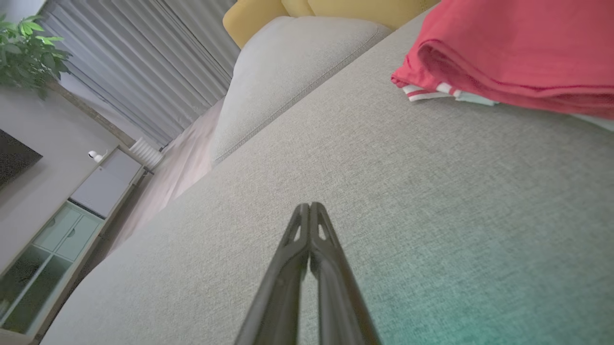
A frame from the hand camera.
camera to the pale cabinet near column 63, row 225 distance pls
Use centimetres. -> 170.5 centimetres.
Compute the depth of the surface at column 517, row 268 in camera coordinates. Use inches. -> 3.9 inches.
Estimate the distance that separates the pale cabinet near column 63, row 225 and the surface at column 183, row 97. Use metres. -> 2.198 metres.
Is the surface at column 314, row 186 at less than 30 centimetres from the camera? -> Yes.
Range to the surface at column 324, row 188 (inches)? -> 7.5 inches.
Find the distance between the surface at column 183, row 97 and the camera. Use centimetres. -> 324.1 centimetres.
